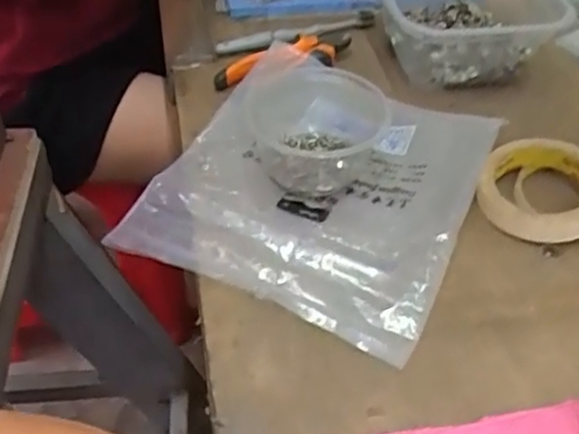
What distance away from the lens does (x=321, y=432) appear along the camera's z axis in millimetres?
400

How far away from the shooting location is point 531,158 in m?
0.55

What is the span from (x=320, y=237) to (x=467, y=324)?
0.12 meters

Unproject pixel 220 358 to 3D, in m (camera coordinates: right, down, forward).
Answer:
(-0.044, 0.090, 0.427)

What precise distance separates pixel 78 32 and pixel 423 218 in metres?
0.56

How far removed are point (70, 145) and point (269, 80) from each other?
39.9 cm

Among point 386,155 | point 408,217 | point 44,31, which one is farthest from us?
point 44,31

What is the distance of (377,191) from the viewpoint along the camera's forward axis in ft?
1.78

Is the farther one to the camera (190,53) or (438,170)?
(190,53)

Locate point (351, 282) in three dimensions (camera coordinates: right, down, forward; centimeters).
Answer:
(4.4, 4.7, 47.2)

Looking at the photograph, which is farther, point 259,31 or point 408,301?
point 259,31

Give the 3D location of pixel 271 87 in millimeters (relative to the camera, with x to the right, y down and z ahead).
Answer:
(-16, -112, 575)

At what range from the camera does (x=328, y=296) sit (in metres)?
0.47

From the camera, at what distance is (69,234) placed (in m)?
0.72

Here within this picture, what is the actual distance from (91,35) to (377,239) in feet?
1.80

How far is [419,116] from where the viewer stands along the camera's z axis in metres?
0.60

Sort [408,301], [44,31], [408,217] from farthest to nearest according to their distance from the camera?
[44,31]
[408,217]
[408,301]

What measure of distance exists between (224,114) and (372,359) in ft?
0.83

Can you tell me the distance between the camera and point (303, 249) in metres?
0.49

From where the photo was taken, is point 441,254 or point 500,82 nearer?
point 441,254

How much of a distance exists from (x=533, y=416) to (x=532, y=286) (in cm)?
11.2

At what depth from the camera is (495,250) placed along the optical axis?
497 millimetres

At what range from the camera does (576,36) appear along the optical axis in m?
0.71
